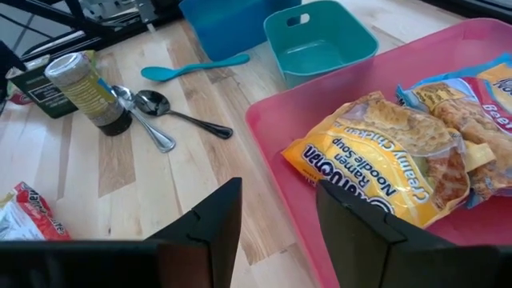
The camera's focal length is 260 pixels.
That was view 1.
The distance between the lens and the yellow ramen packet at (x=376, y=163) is 199 millimetres.
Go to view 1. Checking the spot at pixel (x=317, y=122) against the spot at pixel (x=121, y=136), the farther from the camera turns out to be the spot at pixel (x=121, y=136).
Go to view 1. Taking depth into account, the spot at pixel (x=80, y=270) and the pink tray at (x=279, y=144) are 245 millimetres apart.
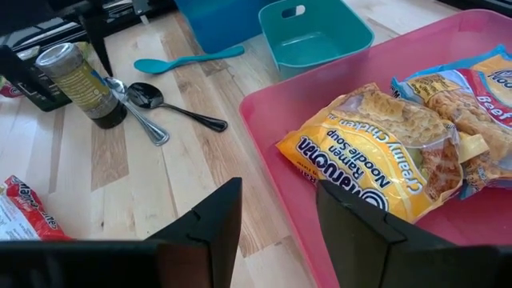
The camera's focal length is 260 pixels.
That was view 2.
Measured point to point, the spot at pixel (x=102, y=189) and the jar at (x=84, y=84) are 129 millimetres apart.
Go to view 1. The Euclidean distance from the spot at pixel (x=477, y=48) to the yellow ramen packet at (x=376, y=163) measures 179 millimetres.
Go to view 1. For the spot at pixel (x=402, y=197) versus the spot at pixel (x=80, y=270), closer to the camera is the spot at pixel (x=80, y=270).
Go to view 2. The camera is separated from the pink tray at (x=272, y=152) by 271 millimetres.
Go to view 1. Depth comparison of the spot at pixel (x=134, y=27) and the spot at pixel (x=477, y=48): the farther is the spot at pixel (x=134, y=27).
